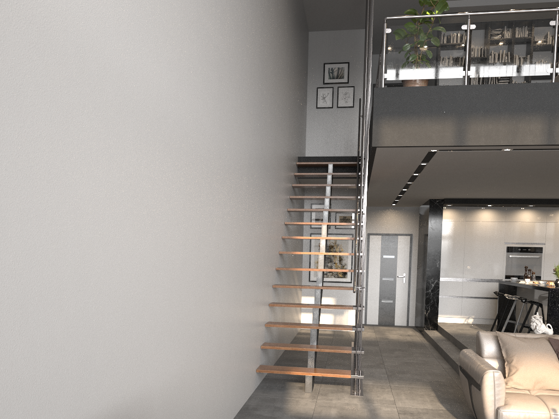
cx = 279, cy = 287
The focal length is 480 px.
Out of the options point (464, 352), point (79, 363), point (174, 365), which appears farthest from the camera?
point (464, 352)

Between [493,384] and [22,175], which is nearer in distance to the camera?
[22,175]

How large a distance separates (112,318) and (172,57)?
60.0 inches

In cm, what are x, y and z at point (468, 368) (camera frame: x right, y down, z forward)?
(169, 73, 427)

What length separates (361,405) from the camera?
4.83 m

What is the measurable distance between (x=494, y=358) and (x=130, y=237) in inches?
142

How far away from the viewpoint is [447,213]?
30.9 feet

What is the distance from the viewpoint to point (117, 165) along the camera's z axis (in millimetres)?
2084

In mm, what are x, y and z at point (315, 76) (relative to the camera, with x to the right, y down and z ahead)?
(723, -4198, 9520)

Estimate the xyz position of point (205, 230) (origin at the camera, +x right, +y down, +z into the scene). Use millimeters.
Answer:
(-518, -397, 3343)

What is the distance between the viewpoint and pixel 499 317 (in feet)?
27.8

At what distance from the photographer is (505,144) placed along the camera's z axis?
4.78 meters

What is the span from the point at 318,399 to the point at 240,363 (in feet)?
3.28

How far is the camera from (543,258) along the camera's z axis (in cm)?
919

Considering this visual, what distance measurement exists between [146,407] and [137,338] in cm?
39

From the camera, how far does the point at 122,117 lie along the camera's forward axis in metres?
2.11

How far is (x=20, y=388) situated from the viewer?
59.7 inches

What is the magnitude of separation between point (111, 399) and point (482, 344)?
3559 mm

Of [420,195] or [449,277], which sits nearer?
[420,195]

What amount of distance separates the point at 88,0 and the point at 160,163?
2.76 feet

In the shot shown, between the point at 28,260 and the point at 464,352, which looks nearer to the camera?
the point at 28,260

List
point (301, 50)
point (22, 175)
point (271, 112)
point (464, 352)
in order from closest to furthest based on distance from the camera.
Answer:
point (22, 175) → point (464, 352) → point (271, 112) → point (301, 50)

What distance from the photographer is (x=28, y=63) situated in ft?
4.92
